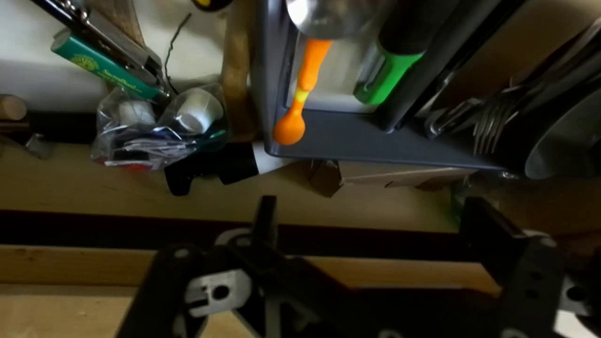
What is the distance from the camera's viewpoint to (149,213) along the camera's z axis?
369 millimetres

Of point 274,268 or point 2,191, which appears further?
point 2,191

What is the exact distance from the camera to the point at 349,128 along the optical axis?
0.311m

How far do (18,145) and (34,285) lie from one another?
0.253 meters

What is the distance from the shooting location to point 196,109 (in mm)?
277

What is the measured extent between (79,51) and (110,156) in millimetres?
85

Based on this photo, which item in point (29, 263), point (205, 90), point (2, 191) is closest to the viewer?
point (29, 263)

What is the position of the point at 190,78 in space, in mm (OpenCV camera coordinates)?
(-92, -75, 283)

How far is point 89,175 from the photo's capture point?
372 millimetres

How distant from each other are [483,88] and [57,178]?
41.7 cm

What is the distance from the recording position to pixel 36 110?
341mm

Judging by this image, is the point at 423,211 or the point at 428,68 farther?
the point at 423,211

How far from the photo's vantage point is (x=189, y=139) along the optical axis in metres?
0.286

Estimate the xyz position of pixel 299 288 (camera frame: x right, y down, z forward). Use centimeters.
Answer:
(-0.1, 3.0, 8.6)

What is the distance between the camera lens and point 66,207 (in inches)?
14.16

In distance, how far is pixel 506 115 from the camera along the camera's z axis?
274 millimetres

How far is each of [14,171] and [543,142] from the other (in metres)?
0.517

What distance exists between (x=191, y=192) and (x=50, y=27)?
197 millimetres

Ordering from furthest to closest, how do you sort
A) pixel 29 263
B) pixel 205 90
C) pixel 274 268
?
pixel 205 90 > pixel 29 263 > pixel 274 268

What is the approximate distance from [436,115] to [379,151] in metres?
0.056

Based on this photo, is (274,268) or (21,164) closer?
(274,268)

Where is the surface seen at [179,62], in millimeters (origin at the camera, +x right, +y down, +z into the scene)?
(-94, -82, 262)

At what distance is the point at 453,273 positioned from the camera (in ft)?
0.722
